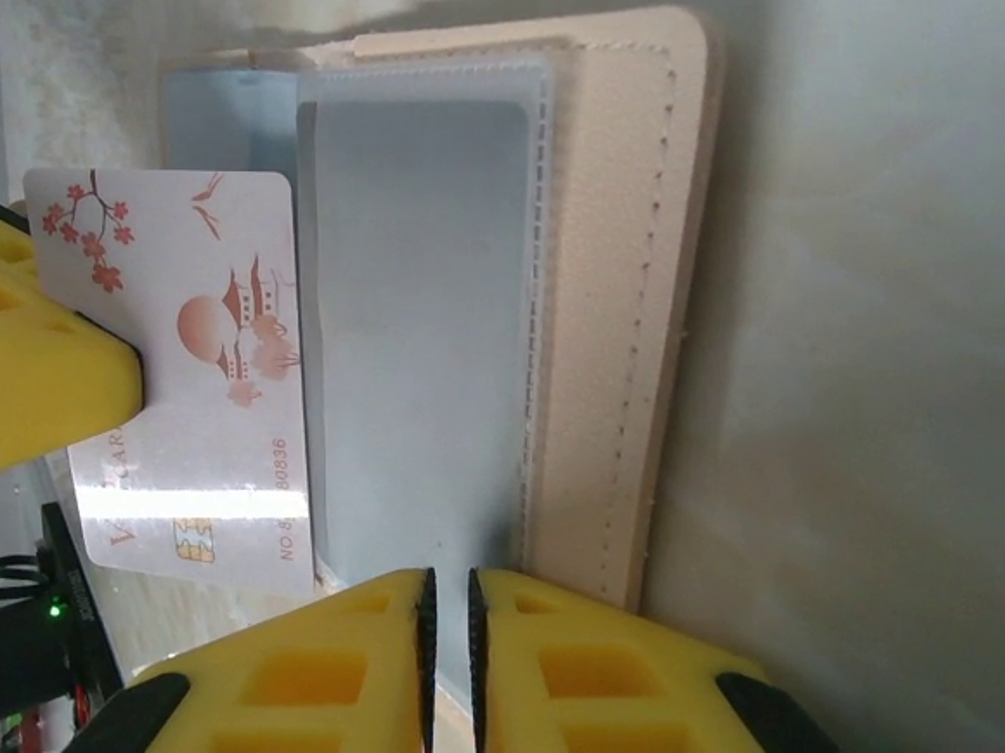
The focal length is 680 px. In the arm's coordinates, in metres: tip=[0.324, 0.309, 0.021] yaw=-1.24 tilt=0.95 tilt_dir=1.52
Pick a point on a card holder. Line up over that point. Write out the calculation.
Card holder: at (615, 269)
Spot straight below the gripper: (475, 594)
Error right in the image: about 0.023 m
Error up in the image: about 0.046 m
Image right, in the arm's axes = (cos(yaw), sin(yaw)) = (cos(-1.24), sin(-1.24)) = (0.325, -0.946)
Image up, in the arm's axes = (-sin(yaw), cos(yaw)) = (0.946, 0.325)
Move = error right * image right + error up * image up = 0.023 * (0.325, -0.946) + 0.046 * (0.946, 0.325) = (0.051, -0.007) m
Target = tip + move = (0.324, 0.309) + (0.051, -0.007) = (0.375, 0.302) m
Distance to move = sqrt(0.051^2 + (-0.007)^2) = 0.051 m
Lined up to begin with (within 0.02 m)? 0.051 >= 0.02, so no
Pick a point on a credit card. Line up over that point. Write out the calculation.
Credit card: at (219, 424)
Spot straight below the gripper: (475, 594)
Error right in the image: about -0.061 m
Error up in the image: about 0.014 m
Image right, in the arm's axes = (cos(yaw), sin(yaw)) = (cos(-1.24), sin(-1.24)) = (0.325, -0.946)
Image up, in the arm's axes = (-sin(yaw), cos(yaw)) = (0.946, 0.325)
Move = error right * image right + error up * image up = -0.061 * (0.325, -0.946) + 0.014 * (0.946, 0.325) = (-0.007, 0.062) m
Target = tip + move = (0.324, 0.309) + (-0.007, 0.062) = (0.317, 0.371) m
Distance to move = sqrt((-0.007)^2 + 0.062^2) = 0.062 m
Lined up to begin with (within 0.02 m)? 0.062 >= 0.02, so no
